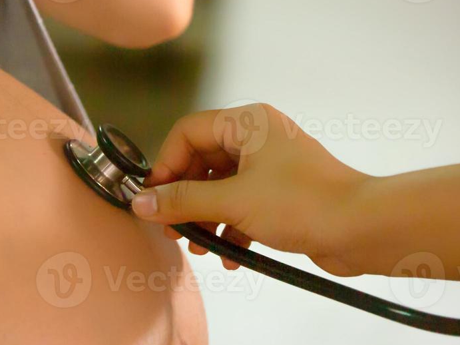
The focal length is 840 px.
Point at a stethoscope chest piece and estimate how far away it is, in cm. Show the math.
Position in the image: (109, 164)
Edge pixels: (70, 139), (139, 190)
Size in the image = √((139 − 70)² + (190 − 139)²) = 86 px
True size ≈ 4.3 cm
Depth = focal length × true size / size in the image = 840 × 4.3 / 86 = 42.0 cm
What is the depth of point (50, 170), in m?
0.42
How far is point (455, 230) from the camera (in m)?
0.32
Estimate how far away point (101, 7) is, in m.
0.52
